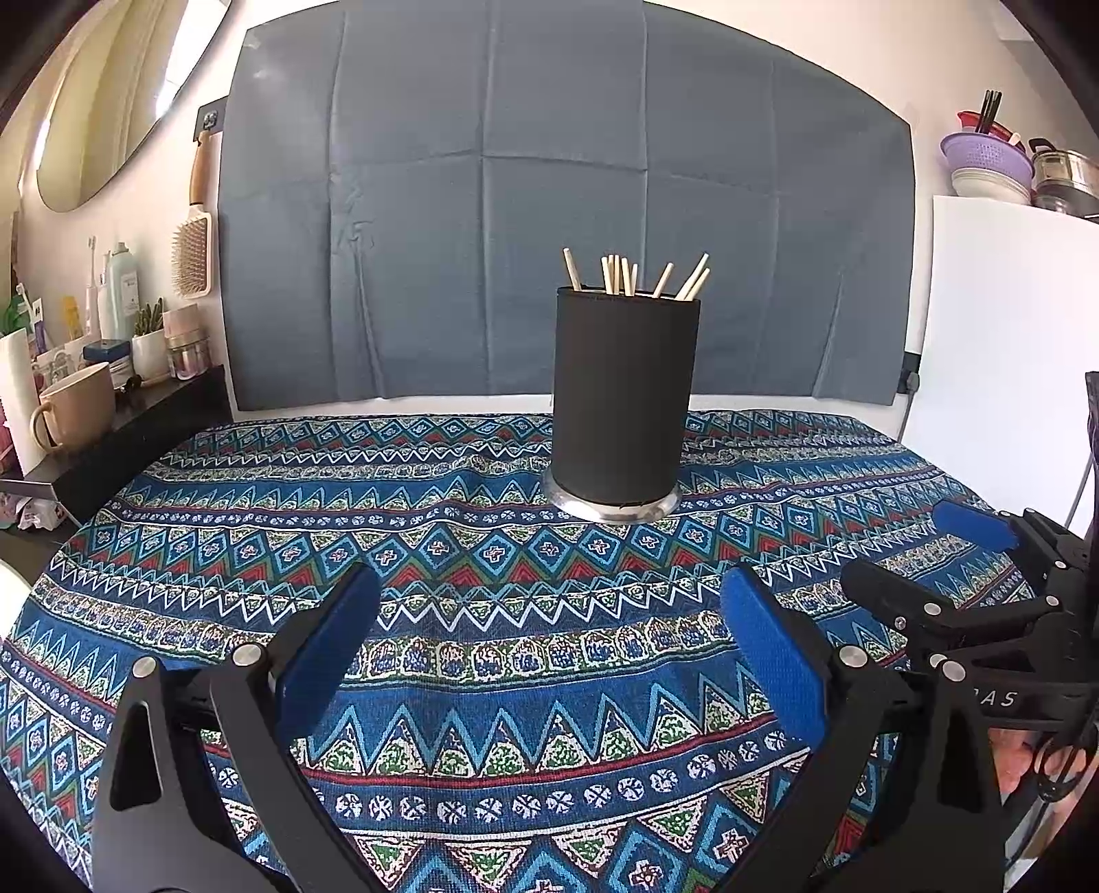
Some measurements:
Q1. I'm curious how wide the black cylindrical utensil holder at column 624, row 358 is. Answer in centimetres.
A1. 9.9cm.

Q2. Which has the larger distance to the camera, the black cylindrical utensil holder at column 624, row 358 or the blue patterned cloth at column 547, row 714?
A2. The black cylindrical utensil holder.

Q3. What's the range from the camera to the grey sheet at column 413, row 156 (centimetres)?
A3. 40.5cm.

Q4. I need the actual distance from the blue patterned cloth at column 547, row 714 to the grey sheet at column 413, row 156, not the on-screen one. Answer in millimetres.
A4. 556mm.

